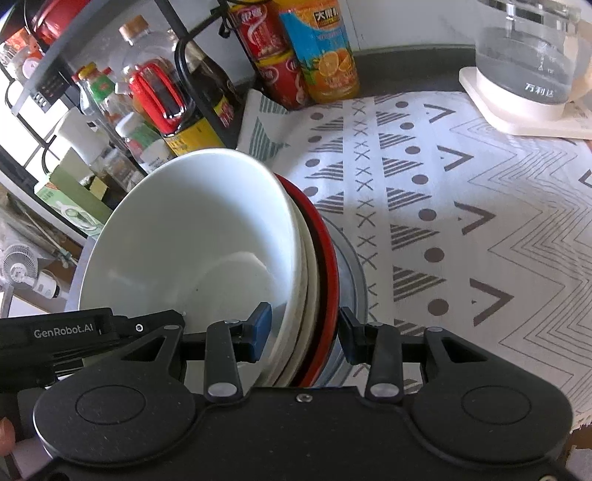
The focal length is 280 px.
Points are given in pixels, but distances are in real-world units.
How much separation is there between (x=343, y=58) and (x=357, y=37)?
0.089 meters

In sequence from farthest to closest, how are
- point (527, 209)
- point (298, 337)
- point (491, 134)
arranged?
point (491, 134)
point (527, 209)
point (298, 337)

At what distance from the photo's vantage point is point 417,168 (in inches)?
10.99

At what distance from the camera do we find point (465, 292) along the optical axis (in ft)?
0.669

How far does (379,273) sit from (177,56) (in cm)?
29.3

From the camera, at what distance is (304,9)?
0.250 metres

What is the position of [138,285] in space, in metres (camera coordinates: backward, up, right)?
(-0.161, -0.027, -0.111)

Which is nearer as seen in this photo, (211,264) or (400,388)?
(400,388)

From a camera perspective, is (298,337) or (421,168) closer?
(298,337)

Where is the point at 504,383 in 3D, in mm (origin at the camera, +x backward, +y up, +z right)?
(-49, -35, 50)

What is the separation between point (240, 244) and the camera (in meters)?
0.174

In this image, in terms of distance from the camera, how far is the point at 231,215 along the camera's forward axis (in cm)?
16.3

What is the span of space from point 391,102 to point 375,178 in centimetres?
14.7

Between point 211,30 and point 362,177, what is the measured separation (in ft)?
1.165

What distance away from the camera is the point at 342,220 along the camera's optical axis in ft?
0.902

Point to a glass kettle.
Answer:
(529, 63)

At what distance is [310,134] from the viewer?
0.358 metres

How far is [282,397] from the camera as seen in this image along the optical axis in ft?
0.181
